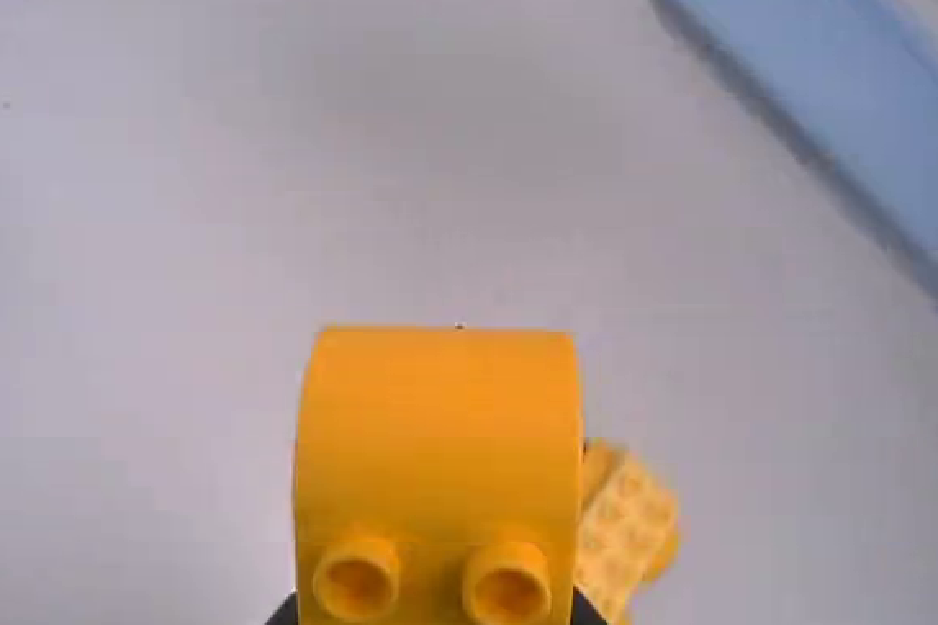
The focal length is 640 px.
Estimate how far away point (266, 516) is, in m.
0.237
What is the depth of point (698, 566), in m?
0.300
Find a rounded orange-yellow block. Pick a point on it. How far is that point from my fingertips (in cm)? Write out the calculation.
Where the fingertips would meet: at (433, 622), depth ≈ 9.5 cm
Rounded orange-yellow block: at (441, 436), depth ≈ 7.4 cm
Forward = object depth − fingertip depth = 7.4 − 9.5 = -2.1 cm
Right of the fingertips ≈ 0.1 cm
Down from the fingertips ≈ -2.9 cm
Straight-line distance = √(forward² + right² + down²) = √((-2.1)² + 0.1² + (-2.9)²) = 3.6 cm
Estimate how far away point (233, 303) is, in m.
0.263
